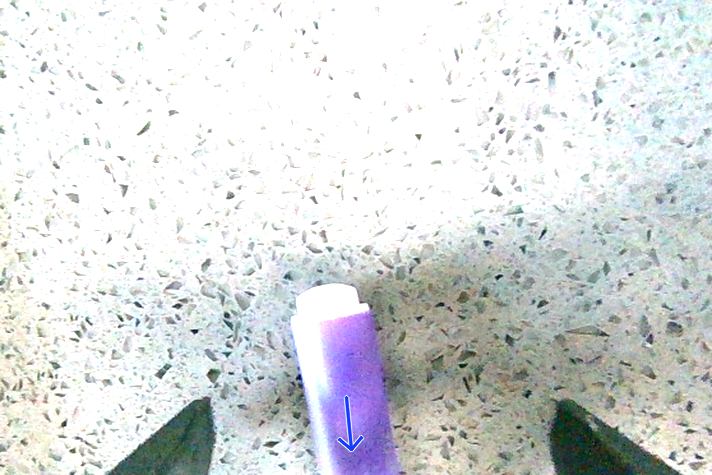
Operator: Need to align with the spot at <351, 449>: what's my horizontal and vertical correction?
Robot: 0.5 centimeters to the left, then 0.0 centimeters down.
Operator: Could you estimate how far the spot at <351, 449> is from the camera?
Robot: 9.6 centimeters.
